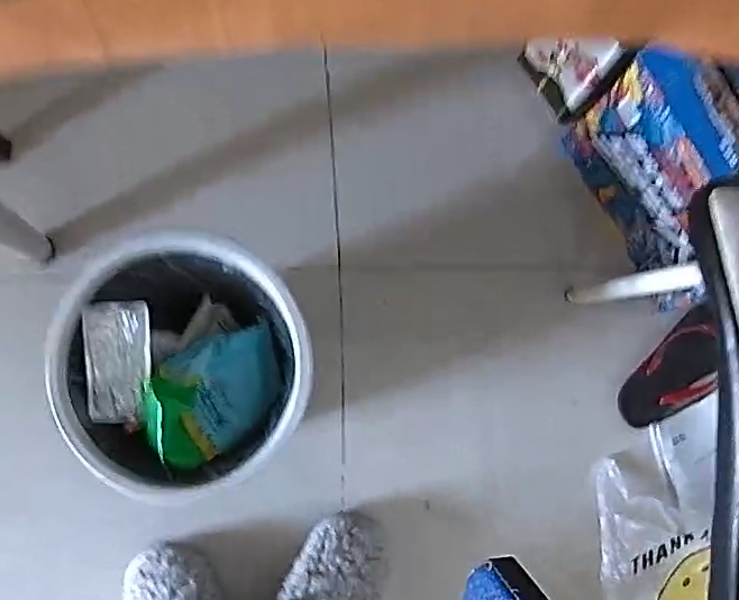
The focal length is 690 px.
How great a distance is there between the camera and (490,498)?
906 millimetres

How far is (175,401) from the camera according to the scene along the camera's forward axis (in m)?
0.624

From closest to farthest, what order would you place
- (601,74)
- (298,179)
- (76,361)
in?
(76,361) → (601,74) → (298,179)

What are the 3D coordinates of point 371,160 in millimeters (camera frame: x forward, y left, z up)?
(960, -7, 194)

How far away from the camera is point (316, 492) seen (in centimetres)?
88.3

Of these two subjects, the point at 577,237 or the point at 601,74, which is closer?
the point at 601,74

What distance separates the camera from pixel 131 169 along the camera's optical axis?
925 mm

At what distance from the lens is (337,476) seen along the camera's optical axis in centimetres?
88.9

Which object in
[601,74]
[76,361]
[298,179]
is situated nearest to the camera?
[76,361]

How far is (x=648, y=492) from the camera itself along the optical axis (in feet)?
2.971

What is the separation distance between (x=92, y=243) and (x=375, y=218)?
0.393 m

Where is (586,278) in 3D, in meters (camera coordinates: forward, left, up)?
(0.967, -0.317, 0.035)

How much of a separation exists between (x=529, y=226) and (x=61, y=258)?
0.662 meters

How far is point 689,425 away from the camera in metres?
0.933

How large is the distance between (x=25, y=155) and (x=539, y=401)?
815 mm

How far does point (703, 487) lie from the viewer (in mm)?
918

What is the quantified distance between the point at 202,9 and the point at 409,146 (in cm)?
74.9

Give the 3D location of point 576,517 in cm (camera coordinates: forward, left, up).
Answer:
(91.4, -30.5, -29.0)

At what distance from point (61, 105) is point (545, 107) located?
724 mm

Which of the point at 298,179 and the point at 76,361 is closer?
the point at 76,361

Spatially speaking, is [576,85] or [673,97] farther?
[576,85]

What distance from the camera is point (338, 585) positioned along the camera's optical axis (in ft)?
2.625

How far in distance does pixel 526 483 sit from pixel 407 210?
0.403 metres
